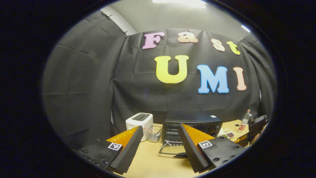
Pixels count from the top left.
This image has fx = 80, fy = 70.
Which is at a greater distance from the camera, the white toaster located at (x=139, y=122) or the electric oven located at (x=193, y=124)? Answer in JSON. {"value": "white toaster"}
For this image, determine the depth of the surface at (x=134, y=142). Give it in cm. Round it. Answer in JSON. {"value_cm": 9}
Let me know the depth of the surface at (x=205, y=117). Give it in cm. Round it. Answer in JSON. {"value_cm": 40}
Work out which of the surface at (x=199, y=69) and the surface at (x=148, y=149) is closer to the camera. Answer in JSON. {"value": "surface at (x=148, y=149)"}
Distance of the surface at (x=205, y=38) from the lens in cm? Round it. Answer in JSON. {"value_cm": 68}
How far does the camera sit from the surface at (x=109, y=89) in cm? Round it. Answer in JSON. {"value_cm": 75}
Is the surface at (x=203, y=91) more distant from the camera than 110 centimeters? Answer in JSON. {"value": false}
Give me the direct distance from the white toaster located at (x=139, y=122) to the electric oven located at (x=193, y=124). Give it in cm. Round it. Answer in JSON. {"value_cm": 30}
